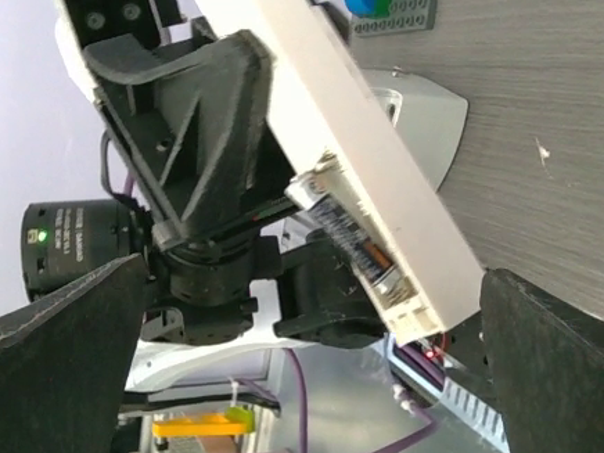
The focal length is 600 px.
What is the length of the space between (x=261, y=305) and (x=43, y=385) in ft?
1.250

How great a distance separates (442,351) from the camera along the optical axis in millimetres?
517

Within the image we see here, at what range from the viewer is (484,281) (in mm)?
148

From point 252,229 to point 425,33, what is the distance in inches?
15.54

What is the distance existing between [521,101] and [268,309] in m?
0.256

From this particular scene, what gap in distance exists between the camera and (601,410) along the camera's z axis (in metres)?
0.085

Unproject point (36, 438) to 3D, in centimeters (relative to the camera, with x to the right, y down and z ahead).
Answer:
(-4.2, 3.4, 9.7)

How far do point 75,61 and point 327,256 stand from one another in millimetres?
237

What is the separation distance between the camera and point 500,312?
13.1 cm

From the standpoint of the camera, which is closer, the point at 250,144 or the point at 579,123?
the point at 250,144

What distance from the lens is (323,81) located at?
168mm

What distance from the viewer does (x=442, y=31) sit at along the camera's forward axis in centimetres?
54.4

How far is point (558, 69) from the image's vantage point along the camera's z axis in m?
0.426

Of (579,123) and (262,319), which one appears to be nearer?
(579,123)

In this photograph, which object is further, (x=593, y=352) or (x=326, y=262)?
(x=326, y=262)

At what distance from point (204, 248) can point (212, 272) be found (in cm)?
2.5

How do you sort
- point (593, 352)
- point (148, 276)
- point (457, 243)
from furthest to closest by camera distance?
1. point (148, 276)
2. point (457, 243)
3. point (593, 352)

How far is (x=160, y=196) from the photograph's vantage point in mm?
235

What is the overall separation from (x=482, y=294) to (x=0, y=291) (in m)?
0.659

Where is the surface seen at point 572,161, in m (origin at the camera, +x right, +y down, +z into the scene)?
(0.191, -0.046, 0.413)

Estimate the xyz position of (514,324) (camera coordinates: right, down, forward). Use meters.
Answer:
(0.044, 0.020, 0.123)

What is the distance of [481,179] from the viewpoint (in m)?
0.494

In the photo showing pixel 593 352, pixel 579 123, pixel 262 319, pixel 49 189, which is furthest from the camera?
pixel 49 189
